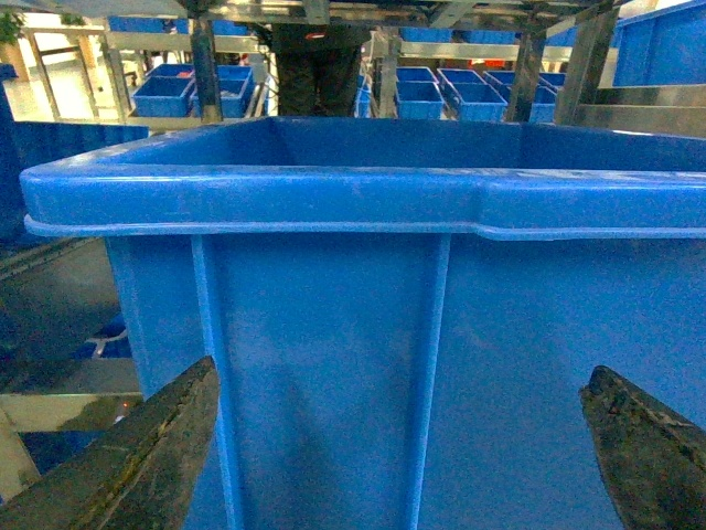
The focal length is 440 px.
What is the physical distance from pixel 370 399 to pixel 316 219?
0.247 feet

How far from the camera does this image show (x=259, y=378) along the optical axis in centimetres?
16.0

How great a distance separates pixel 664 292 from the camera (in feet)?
0.503

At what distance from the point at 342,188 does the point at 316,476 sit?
0.121 m

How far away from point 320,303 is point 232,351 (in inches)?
1.46

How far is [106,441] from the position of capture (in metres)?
0.071

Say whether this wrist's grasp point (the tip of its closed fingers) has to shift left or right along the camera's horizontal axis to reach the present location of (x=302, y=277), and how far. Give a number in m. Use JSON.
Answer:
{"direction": "left", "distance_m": 0.028}

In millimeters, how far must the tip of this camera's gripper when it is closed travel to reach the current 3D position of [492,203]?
57

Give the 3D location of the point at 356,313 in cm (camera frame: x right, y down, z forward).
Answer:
(-0.2, 1.3, 15.0)

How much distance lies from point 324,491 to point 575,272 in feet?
0.431

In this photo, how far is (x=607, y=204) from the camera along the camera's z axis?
0.129 m

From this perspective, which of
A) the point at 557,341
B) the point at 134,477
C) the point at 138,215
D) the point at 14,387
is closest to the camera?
the point at 134,477

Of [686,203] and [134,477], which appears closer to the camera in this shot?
[134,477]

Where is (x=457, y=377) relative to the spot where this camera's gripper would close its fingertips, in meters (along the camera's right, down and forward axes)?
(0.026, 0.015, 0.061)

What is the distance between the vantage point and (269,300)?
5.78 inches

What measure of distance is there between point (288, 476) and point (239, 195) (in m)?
0.118

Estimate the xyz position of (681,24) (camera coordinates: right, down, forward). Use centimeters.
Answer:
(57.3, -44.7, 78.5)

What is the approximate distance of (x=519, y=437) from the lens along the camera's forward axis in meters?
0.175

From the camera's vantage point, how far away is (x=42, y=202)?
122 millimetres

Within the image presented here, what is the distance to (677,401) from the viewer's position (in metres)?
0.177

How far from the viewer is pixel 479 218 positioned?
129mm

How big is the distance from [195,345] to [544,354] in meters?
0.126

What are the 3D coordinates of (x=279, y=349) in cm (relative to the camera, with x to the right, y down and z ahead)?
(-2.9, 2.7, 15.5)

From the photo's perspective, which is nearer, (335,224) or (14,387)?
(335,224)

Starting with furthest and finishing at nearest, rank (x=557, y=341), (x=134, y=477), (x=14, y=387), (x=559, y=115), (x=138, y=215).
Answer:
(x=559, y=115)
(x=14, y=387)
(x=557, y=341)
(x=138, y=215)
(x=134, y=477)

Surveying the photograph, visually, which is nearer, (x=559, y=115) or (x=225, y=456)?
(x=225, y=456)

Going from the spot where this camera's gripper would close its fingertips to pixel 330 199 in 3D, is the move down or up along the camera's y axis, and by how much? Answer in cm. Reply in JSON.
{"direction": "up", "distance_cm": 4.4}
